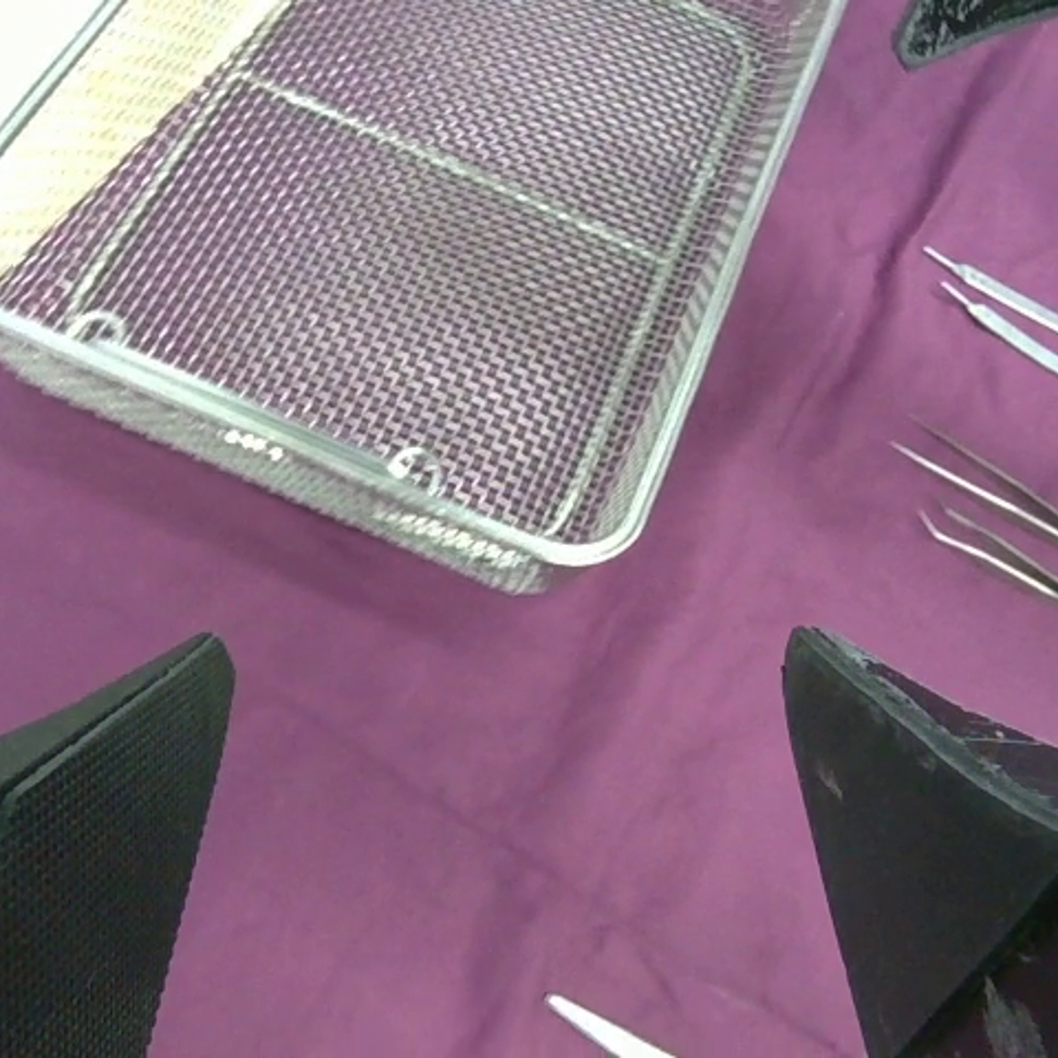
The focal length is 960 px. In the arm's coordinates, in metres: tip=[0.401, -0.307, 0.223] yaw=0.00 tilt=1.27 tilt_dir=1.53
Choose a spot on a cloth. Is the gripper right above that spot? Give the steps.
Cloth: pixel (508, 827)
Going straight down, the gripper lands at: (444, 804)
Offset right in the picture ≈ 0.022 m
Offset up in the picture ≈ -0.007 m
Picture right, in the arm's axes = (cos(yaw), sin(yaw)) = (cos(0.00), sin(0.00)) = (1.000, 0.000)
Picture up, in the arm's axes = (-sin(yaw), cos(yaw)) = (0.000, 1.000)
Move = offset right × picture right + offset up × picture up = 0.022 × (1.000, 0.000) + (-0.007) × (0.000, 1.000) = (0.022, -0.007) m
Goal = tip + move = (0.401, -0.307) + (0.022, -0.007) = (0.423, -0.314) m
Distance to move = √(0.022² + (-0.007)²) = 0.023 m
Lined up (within 0.02 m)? 0.023 ≥ 0.02, so no
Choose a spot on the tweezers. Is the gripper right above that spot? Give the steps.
Tweezers: pixel (1019, 505)
Going straight down, the gripper lands at: (444, 804)
Offset right in the picture ≈ 0.243 m
Offset up in the picture ≈ 0.127 m
Picture right, in the arm's axes = (cos(yaw), sin(yaw)) = (cos(0.00), sin(0.00)) = (1.000, 0.000)
Picture up, in the arm's axes = (-sin(yaw), cos(yaw)) = (0.000, 1.000)
Move = offset right × picture right + offset up × picture up = 0.243 × (1.000, 0.000) + 0.127 × (0.000, 1.000) = (0.243, 0.127) m
Goal = tip + move = (0.401, -0.307) + (0.243, 0.127) = (0.644, -0.180) m
Distance to move = √(0.243² + 0.127²) = 0.274 m
Lined up (within 0.02 m)? 0.274 ≥ 0.02, so no
